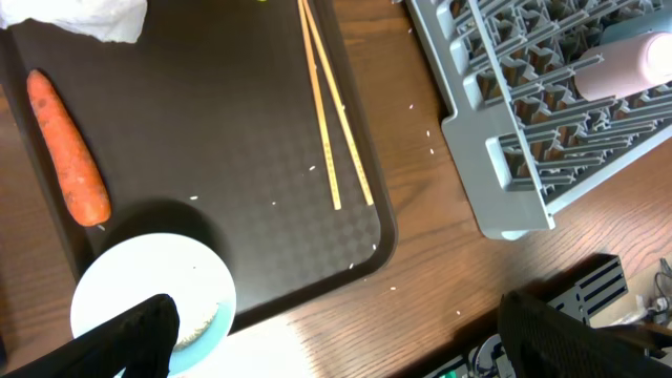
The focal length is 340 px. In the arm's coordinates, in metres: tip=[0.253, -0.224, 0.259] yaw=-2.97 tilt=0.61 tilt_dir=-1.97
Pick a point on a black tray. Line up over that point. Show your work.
Black tray: pixel (187, 101)
Going straight down, the gripper lands at: (244, 234)
Gap right in the image ~ -0.057 m
Gap up in the image ~ 0.129 m
Image right, in the arm's axes = (cos(yaw), sin(yaw)) = (cos(-2.97), sin(-2.97)) = (-0.985, -0.171)
Image up, in the arm's axes = (-sin(yaw), cos(yaw)) = (0.171, -0.985)
Move = gap right * image right + gap up * image up = -0.057 * (-0.985, -0.171) + 0.129 * (0.171, -0.985) = (0.078, -0.117) m
New position = tip + move = (0.253, -0.224) + (0.078, -0.117) = (0.331, -0.341) m
Length of the move = sqrt(0.078**2 + (-0.117)**2) = 0.141 m
Lined up to begin with (within 0.02 m)? 0.141 >= 0.02, so no
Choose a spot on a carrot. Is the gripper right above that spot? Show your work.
Carrot: pixel (80, 182)
Going straight down, the gripper lands at: (244, 234)
Gap right in the image ~ -0.134 m
Gap up in the image ~ 0.047 m
Image right, in the arm's axes = (cos(yaw), sin(yaw)) = (cos(-2.97), sin(-2.97)) = (-0.985, -0.171)
Image up, in the arm's axes = (-sin(yaw), cos(yaw)) = (0.171, -0.985)
Move = gap right * image right + gap up * image up = -0.134 * (-0.985, -0.171) + 0.047 * (0.171, -0.985) = (0.140, -0.023) m
New position = tip + move = (0.253, -0.224) + (0.140, -0.023) = (0.393, -0.247) m
Length of the move = sqrt(0.140**2 + (-0.023)**2) = 0.142 m
Lined up (within 0.02 m)? 0.142 >= 0.02, so no
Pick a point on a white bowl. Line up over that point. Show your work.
White bowl: pixel (162, 263)
Going straight down, the gripper lands at: (244, 234)
Gap right in the image ~ -0.073 m
Gap up in the image ~ -0.024 m
Image right, in the arm's axes = (cos(yaw), sin(yaw)) = (cos(-2.97), sin(-2.97)) = (-0.985, -0.171)
Image up, in the arm's axes = (-sin(yaw), cos(yaw)) = (0.171, -0.985)
Move = gap right * image right + gap up * image up = -0.073 * (-0.985, -0.171) + (-0.024) * (0.171, -0.985) = (0.068, 0.036) m
New position = tip + move = (0.253, -0.224) + (0.068, 0.036) = (0.321, -0.188) m
Length of the move = sqrt(0.068**2 + 0.036**2) = 0.077 m
Lined up to begin with (within 0.02 m)? 0.077 >= 0.02, so no
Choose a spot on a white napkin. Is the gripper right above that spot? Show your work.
White napkin: pixel (108, 20)
Going straight down, the gripper lands at: (244, 234)
Gap right in the image ~ -0.122 m
Gap up in the image ~ 0.191 m
Image right, in the arm's axes = (cos(yaw), sin(yaw)) = (cos(-2.97), sin(-2.97)) = (-0.985, -0.171)
Image up, in the arm's axes = (-sin(yaw), cos(yaw)) = (0.171, -0.985)
Move = gap right * image right + gap up * image up = -0.122 * (-0.985, -0.171) + 0.191 * (0.171, -0.985) = (0.153, -0.167) m
New position = tip + move = (0.253, -0.224) + (0.153, -0.167) = (0.406, -0.391) m
Length of the move = sqrt(0.153**2 + (-0.167)**2) = 0.226 m
Lined up (within 0.02 m)? 0.226 >= 0.02, so no
